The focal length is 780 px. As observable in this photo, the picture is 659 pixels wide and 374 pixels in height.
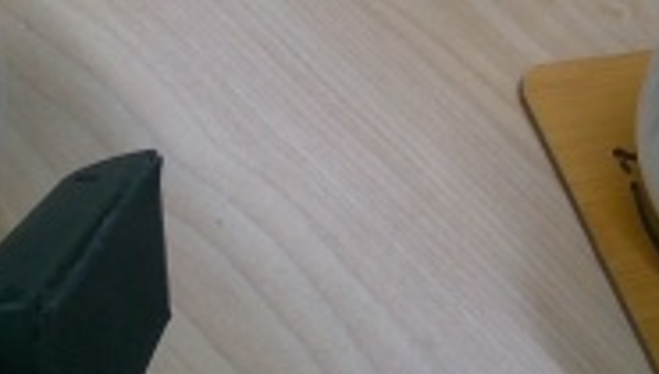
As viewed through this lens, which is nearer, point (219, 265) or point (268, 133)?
point (219, 265)

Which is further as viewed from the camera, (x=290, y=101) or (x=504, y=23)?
(x=504, y=23)

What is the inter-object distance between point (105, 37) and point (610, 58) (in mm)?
178

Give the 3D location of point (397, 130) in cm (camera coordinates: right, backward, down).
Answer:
(2.2, -25.1, -1.9)

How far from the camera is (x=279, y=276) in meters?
0.22

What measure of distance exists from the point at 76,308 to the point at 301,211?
0.521ft

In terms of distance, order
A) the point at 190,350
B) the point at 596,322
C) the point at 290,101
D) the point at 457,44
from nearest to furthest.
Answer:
the point at 190,350 → the point at 596,322 → the point at 290,101 → the point at 457,44

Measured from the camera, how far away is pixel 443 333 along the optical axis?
0.22 m

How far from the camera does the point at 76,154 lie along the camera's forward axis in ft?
0.75

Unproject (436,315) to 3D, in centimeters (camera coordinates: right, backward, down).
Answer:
(3.1, -22.1, 3.6)

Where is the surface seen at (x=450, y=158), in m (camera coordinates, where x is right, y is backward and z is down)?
(0.039, -0.249, -0.009)

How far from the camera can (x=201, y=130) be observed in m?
0.24

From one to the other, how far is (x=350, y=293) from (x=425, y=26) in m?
0.11

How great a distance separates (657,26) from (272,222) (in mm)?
178

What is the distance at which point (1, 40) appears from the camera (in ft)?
0.80

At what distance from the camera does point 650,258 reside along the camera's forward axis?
0.782 ft

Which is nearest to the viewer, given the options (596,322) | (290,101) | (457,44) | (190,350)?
(190,350)

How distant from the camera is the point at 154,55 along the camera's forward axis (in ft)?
0.82

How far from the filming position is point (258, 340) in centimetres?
20.9

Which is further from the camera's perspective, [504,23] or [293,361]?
[504,23]

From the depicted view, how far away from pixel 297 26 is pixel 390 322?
0.355ft

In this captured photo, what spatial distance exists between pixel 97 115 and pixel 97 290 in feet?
0.55

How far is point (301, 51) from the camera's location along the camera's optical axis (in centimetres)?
26.0
